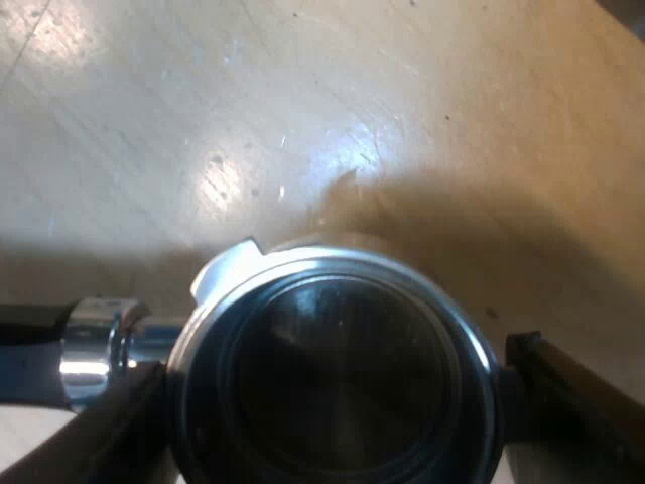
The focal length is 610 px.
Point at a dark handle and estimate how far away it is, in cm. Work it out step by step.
Position in the image: (32, 330)
Edges: (37, 306), (37, 404)
Span in pixels = 404 - 306 = 98 px
Physical span: about 2.4 cm
Distance = focal length * physical span / span in pixels = 610 * 2.4 / 98 = 14.9 cm
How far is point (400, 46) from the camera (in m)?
0.155
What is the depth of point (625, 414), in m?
0.085
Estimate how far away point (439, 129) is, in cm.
15.8
